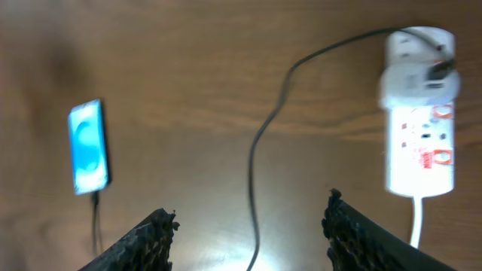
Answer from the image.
How far the fingers are from the phone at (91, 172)? No need to be exact.
Roughly 17 in

